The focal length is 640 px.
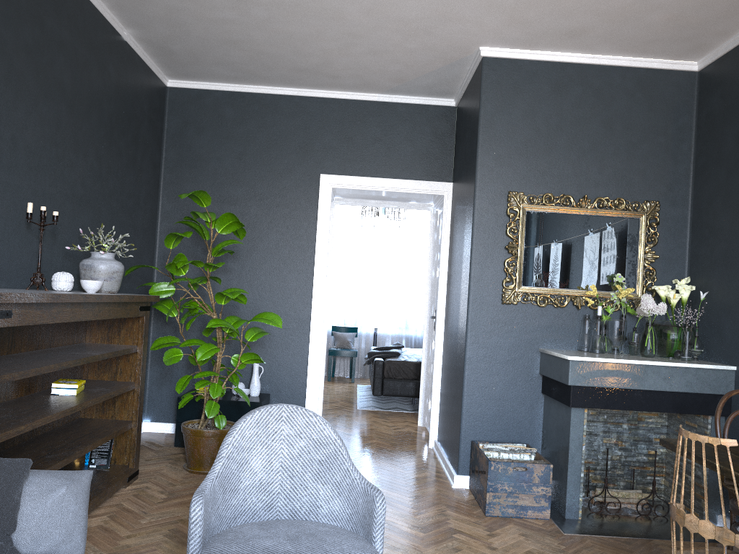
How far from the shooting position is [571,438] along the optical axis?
381 cm

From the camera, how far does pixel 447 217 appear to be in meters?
5.48

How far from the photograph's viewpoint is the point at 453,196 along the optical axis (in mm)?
5392

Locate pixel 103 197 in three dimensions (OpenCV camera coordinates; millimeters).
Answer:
(-1787, -605, 4299)

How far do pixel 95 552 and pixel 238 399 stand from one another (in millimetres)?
2093

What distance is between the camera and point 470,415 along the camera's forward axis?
14.3 ft

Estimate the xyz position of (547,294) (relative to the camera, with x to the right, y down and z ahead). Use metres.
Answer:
(1.21, 0.05, 4.35)

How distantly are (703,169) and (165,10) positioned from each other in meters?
3.68

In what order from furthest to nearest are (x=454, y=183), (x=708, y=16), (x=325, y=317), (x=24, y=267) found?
(x=325, y=317), (x=454, y=183), (x=708, y=16), (x=24, y=267)

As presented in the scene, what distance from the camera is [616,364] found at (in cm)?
377

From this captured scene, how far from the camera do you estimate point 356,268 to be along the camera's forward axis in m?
10.0

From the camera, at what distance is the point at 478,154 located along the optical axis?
4.38 metres

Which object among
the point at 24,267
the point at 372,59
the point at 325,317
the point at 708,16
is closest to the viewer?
the point at 24,267

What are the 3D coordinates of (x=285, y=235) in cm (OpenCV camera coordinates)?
(-72, -44, 549)

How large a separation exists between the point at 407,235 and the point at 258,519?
800cm

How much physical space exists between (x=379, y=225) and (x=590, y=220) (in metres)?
5.89

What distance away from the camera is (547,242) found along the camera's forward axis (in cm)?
436

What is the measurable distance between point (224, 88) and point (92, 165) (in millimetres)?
1765

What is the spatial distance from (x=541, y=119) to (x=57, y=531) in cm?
376

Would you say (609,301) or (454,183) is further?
(454,183)

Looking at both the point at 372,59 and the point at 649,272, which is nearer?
the point at 649,272

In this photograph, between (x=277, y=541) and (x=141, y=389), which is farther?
(x=141, y=389)

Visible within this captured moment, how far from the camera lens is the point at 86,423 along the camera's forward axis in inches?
154
